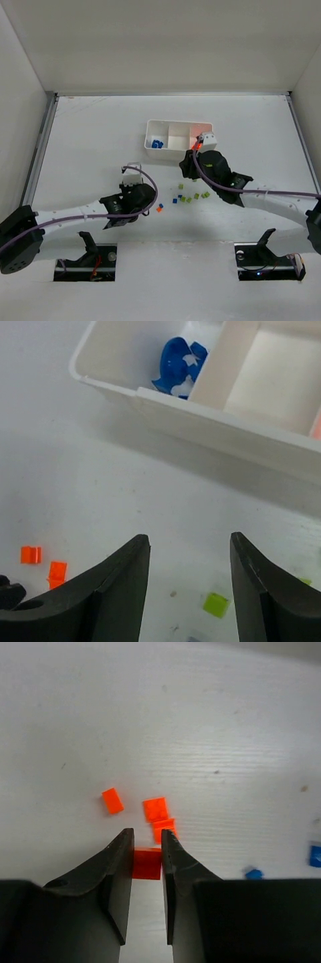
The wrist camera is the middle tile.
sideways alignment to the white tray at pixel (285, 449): 5.5 cm to the right
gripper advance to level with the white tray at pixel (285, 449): 6.7 cm
